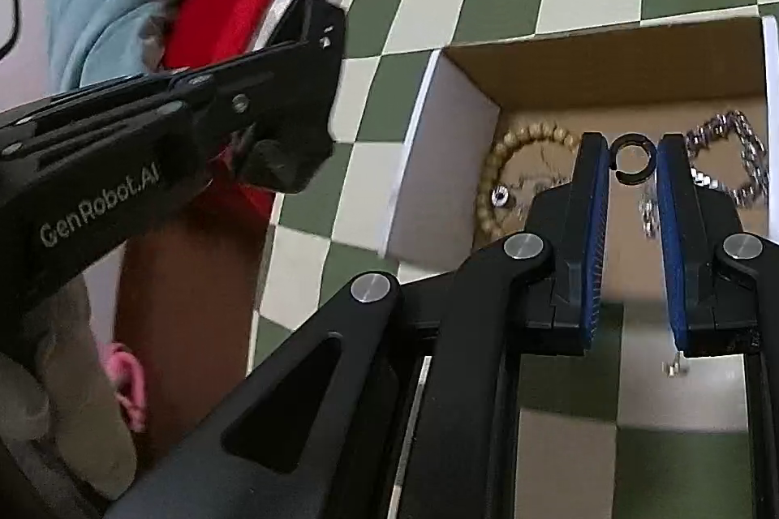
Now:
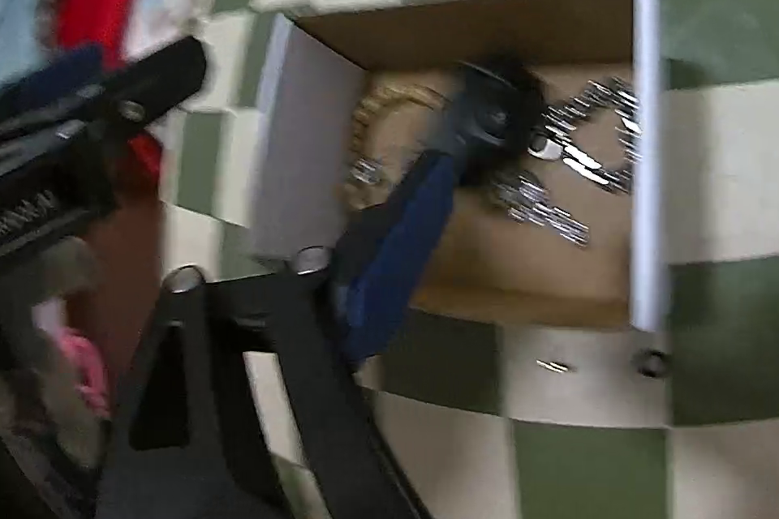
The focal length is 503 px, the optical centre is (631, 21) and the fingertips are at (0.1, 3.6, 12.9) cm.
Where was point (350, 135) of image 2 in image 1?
[485, 166]
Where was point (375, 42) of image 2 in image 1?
[516, 79]
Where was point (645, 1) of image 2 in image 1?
[770, 32]
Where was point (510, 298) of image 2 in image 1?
[640, 307]
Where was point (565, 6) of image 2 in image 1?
[698, 39]
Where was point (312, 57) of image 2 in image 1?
[455, 87]
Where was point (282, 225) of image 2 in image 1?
[419, 242]
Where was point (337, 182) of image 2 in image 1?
[471, 207]
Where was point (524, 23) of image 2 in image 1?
[659, 58]
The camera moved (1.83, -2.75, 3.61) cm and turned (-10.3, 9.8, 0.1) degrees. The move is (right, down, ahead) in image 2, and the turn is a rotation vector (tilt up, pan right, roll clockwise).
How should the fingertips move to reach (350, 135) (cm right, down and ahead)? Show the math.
Match in image 1: (485, 166)
Lens distortion: too large to triangulate
Depth by eye ≈ 24.1 cm
Right of the camera ≈ -15.5 cm
Down from the camera ≈ 6.3 cm
From the fingertips = (right, down, depth) - fingertips = (-15.5, 6.3, 24.1) - (0.1, 3.6, 12.9) = (-15.6, 2.7, 11.2) cm
Between the fingers? no
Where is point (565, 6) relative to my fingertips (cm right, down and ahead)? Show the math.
Match in image 1: (698, 39)
Lens distortion: small
With the camera's turn undone = (698, 39) rotated by (10.3, -9.8, -0.1) degrees = (612, -52)
Disparity in y = -52 - 6 = -58 px
Pixels from centre = -52 - 21 = -73 px
Depth = (focal length * move down - pixels from centre * move ahead) / disparity = (503 * (-2.75) - (-73) * 3.61) / (-58) = (-1383.25 - (-263.53)) / (-58) = -1119.72 / (-58) = 19.3 cm
Right of the camera = (x - centre x) * depth / focal length = (565 - 631) * 19.3 / 503 = -2.5 cm
Down from the camera = (y - centre y) * depth / focal length = (6 - 21) * 19.3 / 503 = -0.6 cm
From the fingertips = (right, down, depth) - fingertips = (-2.5, -0.6, 19.3) - (0.1, 3.6, 12.9) = (-2.6, -4.2, 6.4) cm
Between the fingers? no
